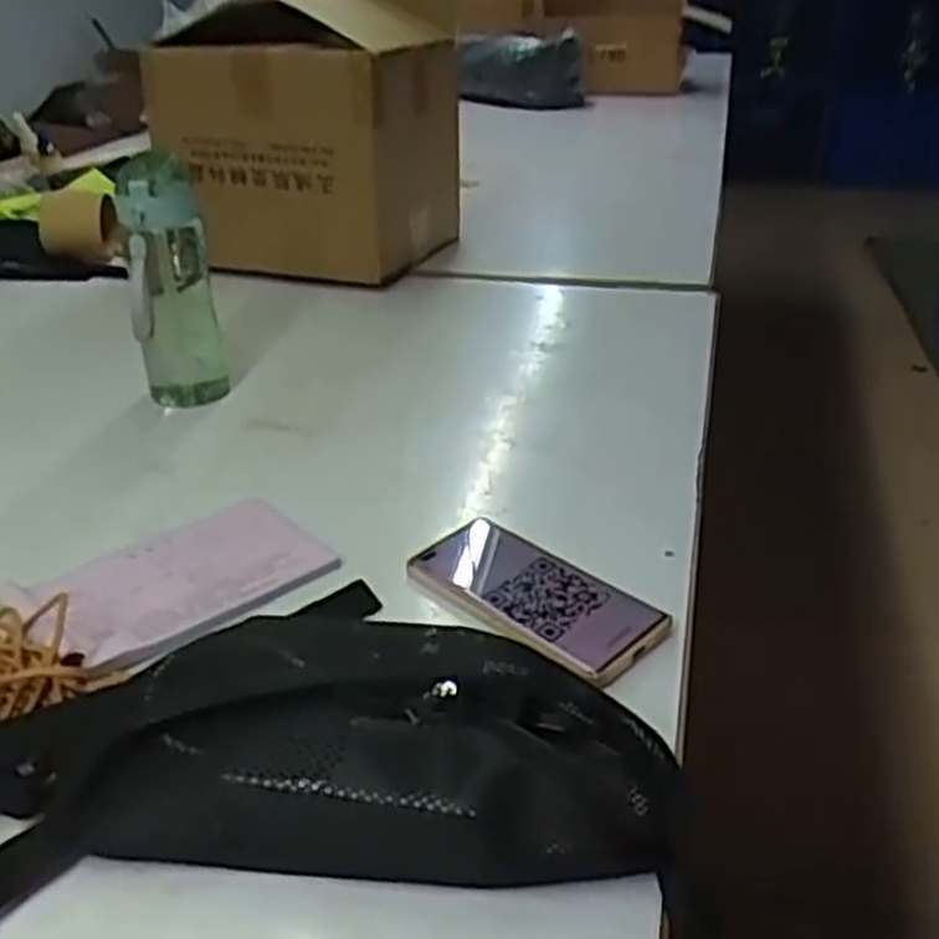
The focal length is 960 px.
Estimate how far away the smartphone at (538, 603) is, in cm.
61.3
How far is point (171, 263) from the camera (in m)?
0.82
